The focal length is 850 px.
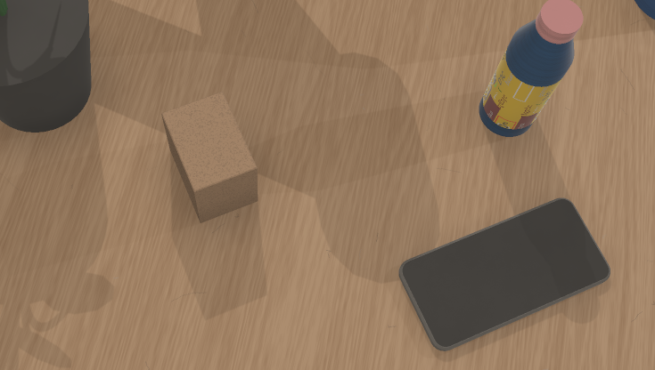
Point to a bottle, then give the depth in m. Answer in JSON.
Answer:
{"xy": [531, 68], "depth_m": 0.628}

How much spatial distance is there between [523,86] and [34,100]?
36.8 centimetres

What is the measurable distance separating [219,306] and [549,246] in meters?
0.27

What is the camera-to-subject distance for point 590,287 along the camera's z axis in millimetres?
671

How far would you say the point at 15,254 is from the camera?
655mm

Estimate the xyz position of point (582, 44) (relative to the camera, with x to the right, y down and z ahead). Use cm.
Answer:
(22.8, -12.6, 76.6)

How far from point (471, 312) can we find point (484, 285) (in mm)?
25

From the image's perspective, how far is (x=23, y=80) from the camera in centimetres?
59.0

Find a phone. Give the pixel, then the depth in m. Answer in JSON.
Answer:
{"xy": [503, 273], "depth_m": 0.669}

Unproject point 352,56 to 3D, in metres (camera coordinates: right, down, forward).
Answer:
(0.022, -0.113, 0.744)

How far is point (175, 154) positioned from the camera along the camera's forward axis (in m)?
0.66

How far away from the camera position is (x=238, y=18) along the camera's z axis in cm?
75.1

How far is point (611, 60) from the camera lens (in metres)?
0.76

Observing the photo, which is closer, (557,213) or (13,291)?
(13,291)

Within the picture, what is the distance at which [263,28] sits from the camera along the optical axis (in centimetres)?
74.9

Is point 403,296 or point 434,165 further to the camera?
point 434,165

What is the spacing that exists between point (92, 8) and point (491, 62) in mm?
355

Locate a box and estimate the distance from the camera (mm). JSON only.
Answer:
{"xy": [211, 156], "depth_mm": 624}

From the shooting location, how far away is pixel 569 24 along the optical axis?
59.7cm
